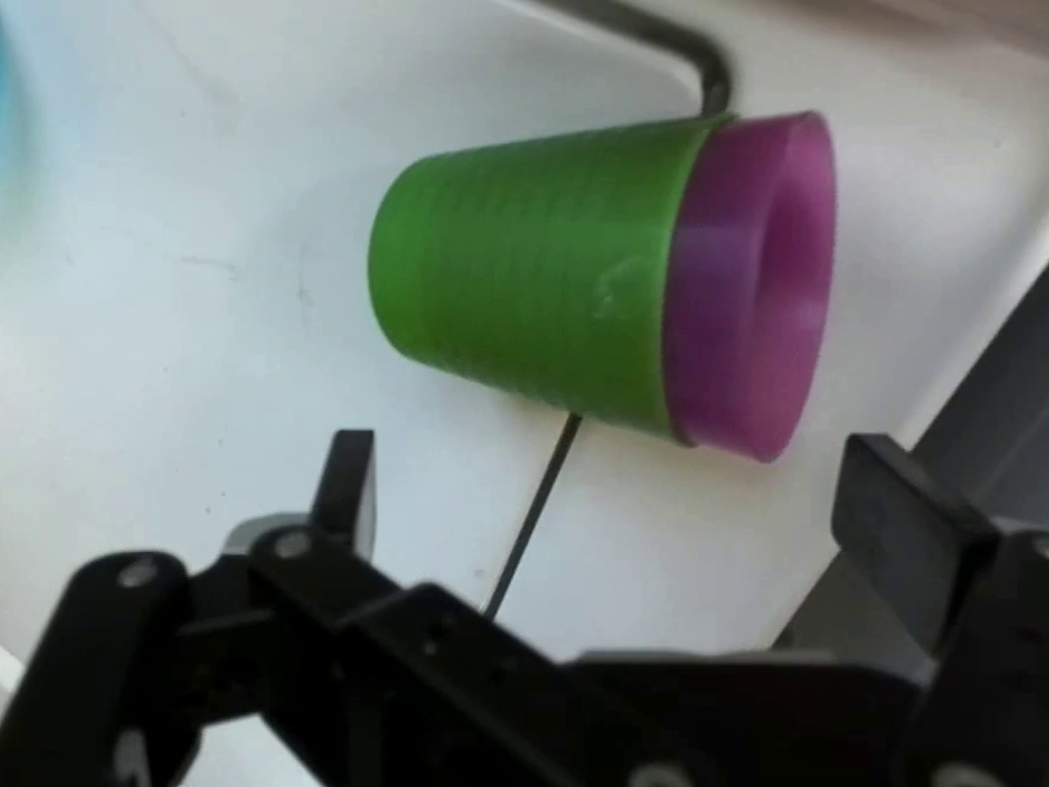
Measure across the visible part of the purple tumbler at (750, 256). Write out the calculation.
Actual span ≈ 6.5 cm
Edge pixels: (728, 450), (766, 119)
Span in the image = √((766 - 728)² + (450 - 119)²) = 333 px
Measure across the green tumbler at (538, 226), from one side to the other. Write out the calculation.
Actual span ≈ 5.8 cm
Edge pixels: (514, 392), (552, 137)
Span in the image = √((552 - 514)² + (392 - 137)²) = 258 px
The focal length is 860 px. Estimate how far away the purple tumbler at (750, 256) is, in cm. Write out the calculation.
Distance = focal length × actual span / span in the image = 860 × 6.5 / 333 = 16.8 cm
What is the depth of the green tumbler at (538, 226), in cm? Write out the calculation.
Distance = focal length × actual span / span in the image = 860 × 5.8 / 258 = 19.3 cm
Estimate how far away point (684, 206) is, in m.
0.158
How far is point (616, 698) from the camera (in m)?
0.081
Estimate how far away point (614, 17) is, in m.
0.219
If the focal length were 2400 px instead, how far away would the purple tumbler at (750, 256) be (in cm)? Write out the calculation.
Distance = focal length × actual span / span in the image = 2400 × 6.5 / 333 = 46.8 cm
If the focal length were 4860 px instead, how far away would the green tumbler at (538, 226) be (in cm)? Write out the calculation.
Distance = focal length × actual span / span in the image = 4860 × 5.8 / 258 = 109.3 cm
